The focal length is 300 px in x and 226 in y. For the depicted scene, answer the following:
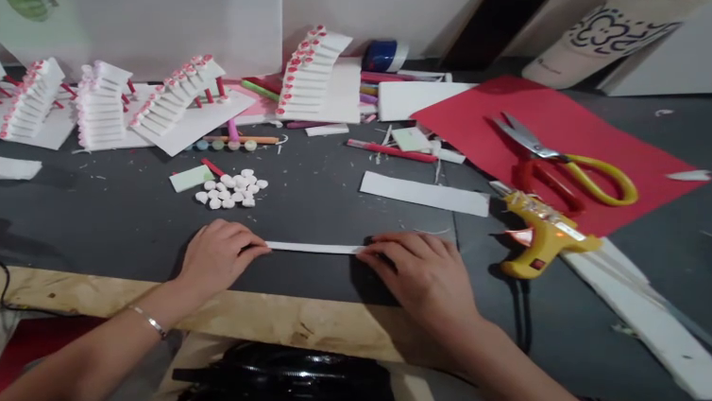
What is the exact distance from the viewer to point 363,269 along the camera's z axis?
41.2 centimetres

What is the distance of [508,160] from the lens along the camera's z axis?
21.23 inches

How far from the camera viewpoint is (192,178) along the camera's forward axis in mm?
395

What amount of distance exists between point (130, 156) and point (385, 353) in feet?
1.628

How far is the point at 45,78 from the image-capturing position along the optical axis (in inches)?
12.80

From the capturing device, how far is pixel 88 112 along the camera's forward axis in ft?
1.157

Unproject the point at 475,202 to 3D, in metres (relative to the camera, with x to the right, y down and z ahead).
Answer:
(0.141, 0.001, 0.500)

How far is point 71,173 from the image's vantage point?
34.7cm

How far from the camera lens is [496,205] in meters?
0.508

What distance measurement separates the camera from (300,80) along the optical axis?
0.463 meters

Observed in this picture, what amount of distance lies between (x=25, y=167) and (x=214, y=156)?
0.313 meters

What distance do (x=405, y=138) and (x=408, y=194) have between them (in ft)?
0.381

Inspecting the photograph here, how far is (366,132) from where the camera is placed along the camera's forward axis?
1.694 ft

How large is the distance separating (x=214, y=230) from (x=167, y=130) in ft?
0.778

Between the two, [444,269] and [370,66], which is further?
[370,66]

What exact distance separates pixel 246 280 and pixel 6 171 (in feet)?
1.424

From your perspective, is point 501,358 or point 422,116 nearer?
point 501,358

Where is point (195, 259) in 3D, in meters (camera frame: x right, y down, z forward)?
(-0.178, 0.096, 0.314)

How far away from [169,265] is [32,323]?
695mm

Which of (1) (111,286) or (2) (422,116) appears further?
(2) (422,116)

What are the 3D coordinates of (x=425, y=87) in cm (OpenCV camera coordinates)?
(9.9, -23.8, 55.6)
